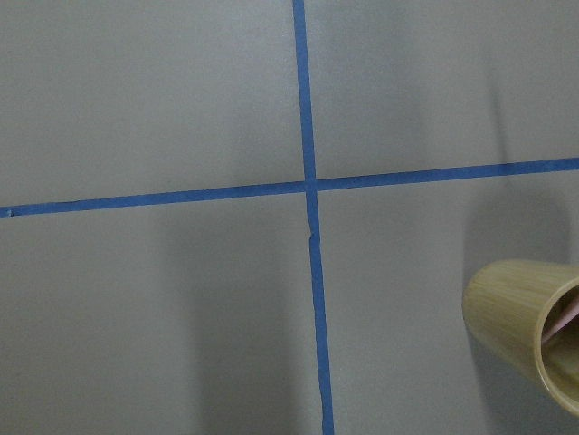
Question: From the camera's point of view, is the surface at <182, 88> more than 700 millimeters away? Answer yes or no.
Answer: No

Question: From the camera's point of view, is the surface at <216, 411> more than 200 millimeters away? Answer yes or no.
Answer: Yes

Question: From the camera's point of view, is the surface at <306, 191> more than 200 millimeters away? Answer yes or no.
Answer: Yes

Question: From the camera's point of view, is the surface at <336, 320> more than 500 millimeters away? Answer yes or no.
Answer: No

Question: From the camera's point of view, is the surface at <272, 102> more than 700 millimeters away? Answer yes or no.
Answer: No

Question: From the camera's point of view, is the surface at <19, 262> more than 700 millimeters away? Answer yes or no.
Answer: No

